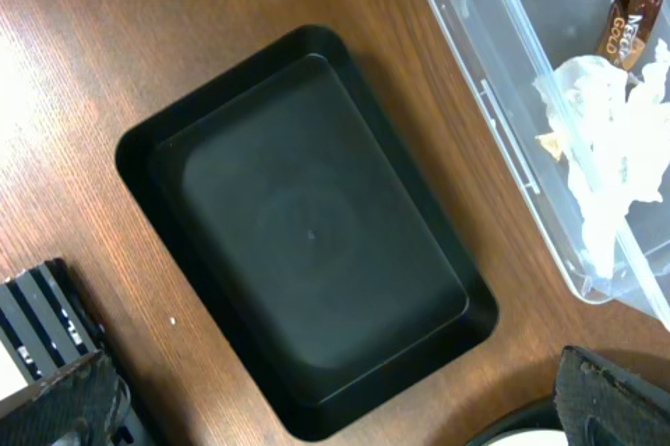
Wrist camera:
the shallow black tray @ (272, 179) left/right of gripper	left
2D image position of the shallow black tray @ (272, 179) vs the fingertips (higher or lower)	higher
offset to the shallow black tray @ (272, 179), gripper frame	left: 2.2 inches, down: 2.5 inches, forward: 10.6 inches
